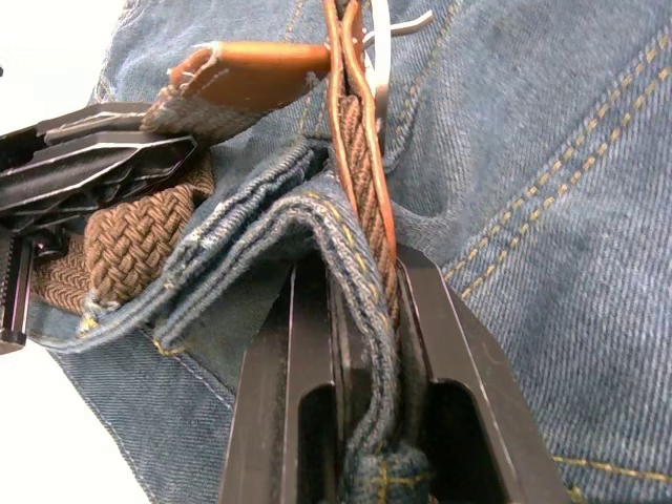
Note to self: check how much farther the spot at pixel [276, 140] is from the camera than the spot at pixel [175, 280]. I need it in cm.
4.9 cm
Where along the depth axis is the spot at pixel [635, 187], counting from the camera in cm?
7.8 cm
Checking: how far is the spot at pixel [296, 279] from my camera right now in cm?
7.3 cm
